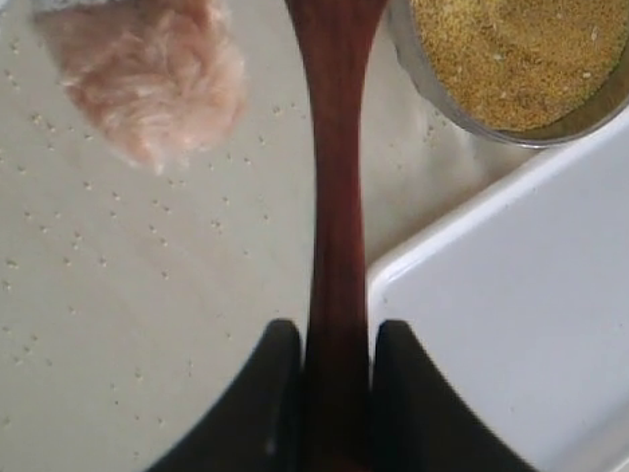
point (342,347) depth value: 0.104 meters
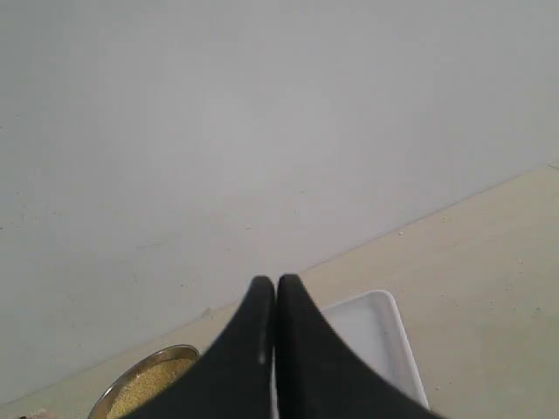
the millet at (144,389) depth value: 0.517 meters
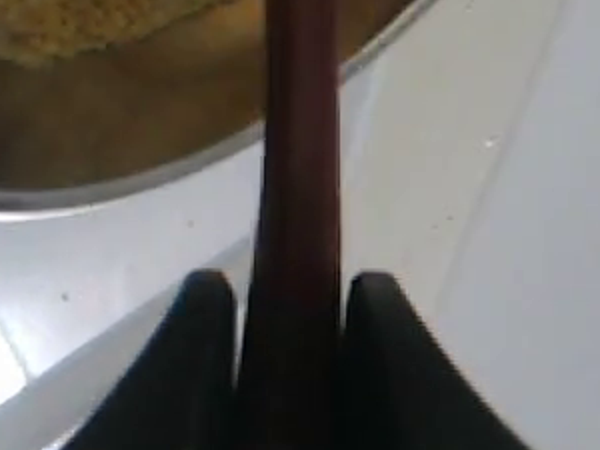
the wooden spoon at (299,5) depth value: 0.103 meters
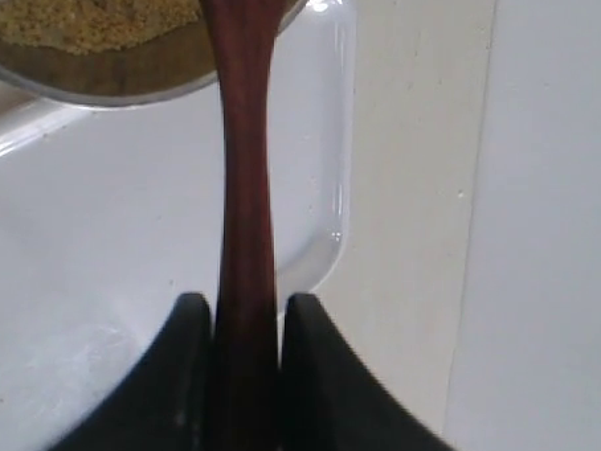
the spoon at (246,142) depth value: 0.109 meters
